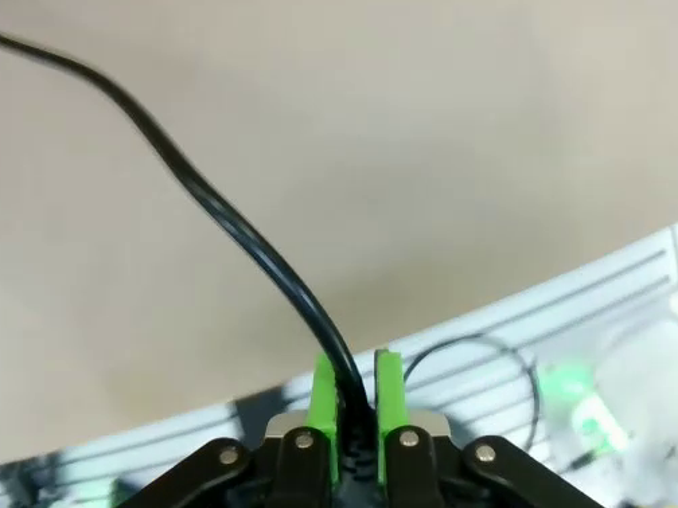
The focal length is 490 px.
Quick one: depth of the point at x=497, y=110?

about 26.9 cm

Quick one: depth of the point at x=28, y=238?

about 29.3 cm

Quick one: depth of the point at x=401, y=282?

about 29.1 cm

Quick one: depth of the point at x=427, y=440?

about 9.9 cm

Quick one: depth of the point at x=137, y=67?

about 26.9 cm

Quick one: depth of the point at x=561, y=243?

about 28.3 cm

I'd like the distance from the camera to the point at x=649, y=160.

about 27.0 cm

